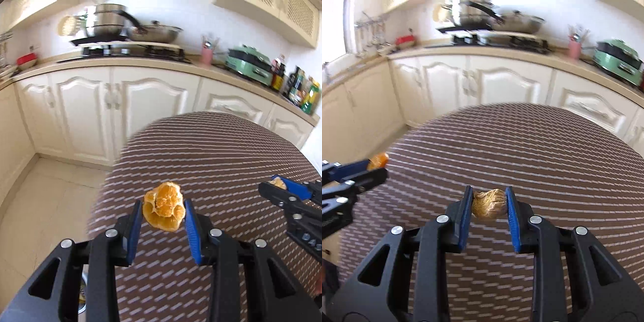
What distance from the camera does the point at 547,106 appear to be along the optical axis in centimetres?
31.9

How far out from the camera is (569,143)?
23.4 cm

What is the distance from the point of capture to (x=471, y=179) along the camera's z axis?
0.189 metres

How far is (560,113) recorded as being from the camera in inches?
11.86

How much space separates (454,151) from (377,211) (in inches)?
5.47

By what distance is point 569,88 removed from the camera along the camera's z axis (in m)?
0.490

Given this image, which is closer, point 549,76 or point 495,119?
point 495,119

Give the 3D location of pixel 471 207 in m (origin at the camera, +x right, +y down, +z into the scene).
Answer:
(-0.008, 0.033, 0.105)

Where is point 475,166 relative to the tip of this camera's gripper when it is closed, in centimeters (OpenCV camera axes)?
(-1.6, -2.3, 7.3)

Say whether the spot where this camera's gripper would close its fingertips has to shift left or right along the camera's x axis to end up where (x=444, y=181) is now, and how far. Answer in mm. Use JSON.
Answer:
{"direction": "left", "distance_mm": 55}

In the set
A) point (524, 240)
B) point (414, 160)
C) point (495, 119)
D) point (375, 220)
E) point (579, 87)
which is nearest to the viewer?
point (524, 240)

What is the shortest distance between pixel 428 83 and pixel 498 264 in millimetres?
1028

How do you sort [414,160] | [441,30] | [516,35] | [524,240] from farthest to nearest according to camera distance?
[441,30]
[516,35]
[414,160]
[524,240]

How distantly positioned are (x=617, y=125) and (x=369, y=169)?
2.573ft

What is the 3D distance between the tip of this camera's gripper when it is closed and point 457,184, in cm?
6.5

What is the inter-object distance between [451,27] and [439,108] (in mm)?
570

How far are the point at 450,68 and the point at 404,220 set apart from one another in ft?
2.624

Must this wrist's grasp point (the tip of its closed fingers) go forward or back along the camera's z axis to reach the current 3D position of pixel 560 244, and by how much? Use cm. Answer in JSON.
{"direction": "back", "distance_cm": 6.8}

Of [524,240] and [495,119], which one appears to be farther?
[495,119]

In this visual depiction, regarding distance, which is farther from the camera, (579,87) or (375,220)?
(579,87)

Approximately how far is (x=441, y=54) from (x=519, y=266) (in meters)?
0.909

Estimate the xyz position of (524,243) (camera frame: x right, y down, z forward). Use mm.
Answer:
(19, 40, 65)

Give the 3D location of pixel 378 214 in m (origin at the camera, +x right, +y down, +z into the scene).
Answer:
(-0.129, 0.068, 0.148)

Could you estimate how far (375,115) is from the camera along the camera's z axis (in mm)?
1017

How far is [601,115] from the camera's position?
1.562 ft

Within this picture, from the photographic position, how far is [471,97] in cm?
78.2

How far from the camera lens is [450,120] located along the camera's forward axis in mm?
277
